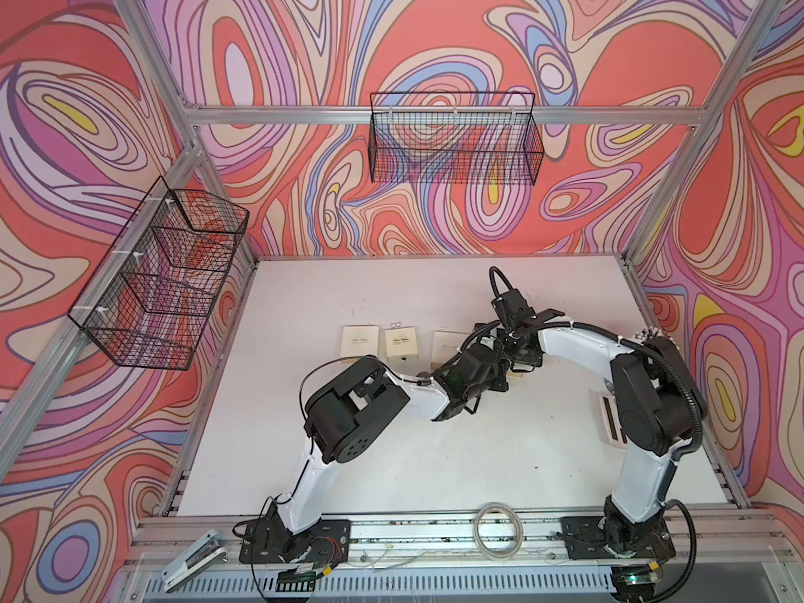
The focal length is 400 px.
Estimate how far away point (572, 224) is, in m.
1.175
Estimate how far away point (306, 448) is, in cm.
57.2
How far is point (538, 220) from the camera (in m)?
1.168
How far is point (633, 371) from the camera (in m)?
0.511
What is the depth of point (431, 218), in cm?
116.8
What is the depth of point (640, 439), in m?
0.526
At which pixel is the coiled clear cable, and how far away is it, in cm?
(520, 528), 74.1 cm
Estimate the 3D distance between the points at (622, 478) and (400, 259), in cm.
84.4
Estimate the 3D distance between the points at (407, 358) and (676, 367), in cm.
59.4
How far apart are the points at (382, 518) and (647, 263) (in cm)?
100.4
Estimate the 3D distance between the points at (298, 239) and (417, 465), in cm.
74.2
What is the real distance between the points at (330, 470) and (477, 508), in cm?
36.7
